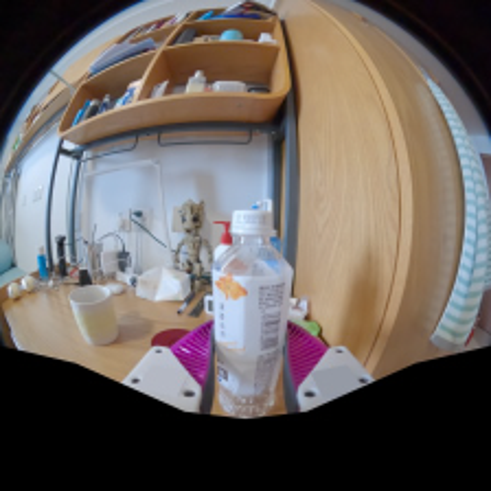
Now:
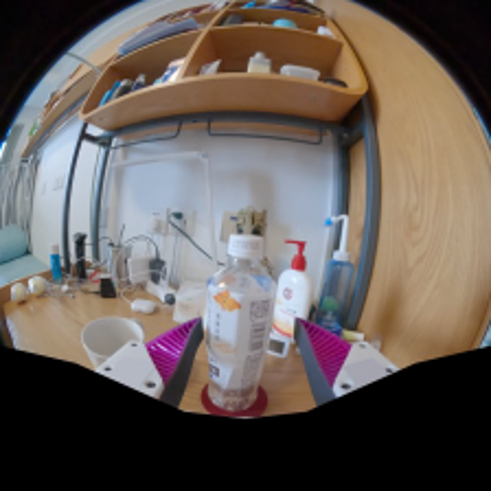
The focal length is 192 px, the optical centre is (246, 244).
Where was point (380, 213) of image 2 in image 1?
[298, 194]
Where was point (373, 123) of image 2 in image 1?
[295, 118]
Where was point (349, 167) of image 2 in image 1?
[281, 159]
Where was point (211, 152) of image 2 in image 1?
[163, 158]
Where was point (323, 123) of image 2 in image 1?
[253, 125]
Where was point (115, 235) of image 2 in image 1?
[88, 236]
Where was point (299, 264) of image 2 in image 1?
[226, 240]
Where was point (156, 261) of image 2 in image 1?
[123, 253]
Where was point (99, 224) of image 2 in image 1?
[75, 228]
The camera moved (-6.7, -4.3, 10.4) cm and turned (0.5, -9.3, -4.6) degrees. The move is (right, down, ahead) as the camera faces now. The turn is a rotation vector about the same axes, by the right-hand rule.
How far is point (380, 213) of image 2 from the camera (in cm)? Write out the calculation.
Match in image 1: (298, 194)
Lens distortion: too large to triangulate
Depth by eye ≈ 32.3 cm
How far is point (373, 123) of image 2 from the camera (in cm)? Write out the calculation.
Match in image 1: (295, 118)
Lens distortion: too large to triangulate
Depth by eye ≈ 29.1 cm
